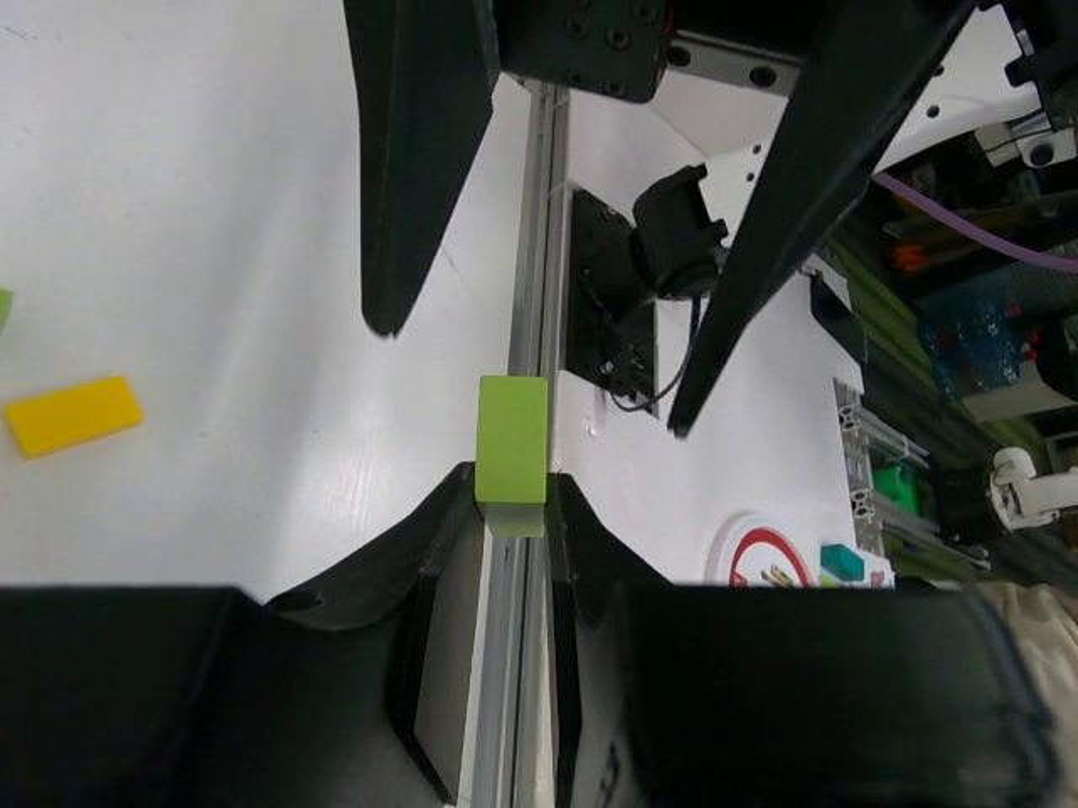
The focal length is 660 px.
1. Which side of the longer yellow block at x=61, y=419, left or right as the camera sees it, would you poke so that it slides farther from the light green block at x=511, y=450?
Right.
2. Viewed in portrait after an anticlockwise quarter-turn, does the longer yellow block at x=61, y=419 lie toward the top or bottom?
Bottom.
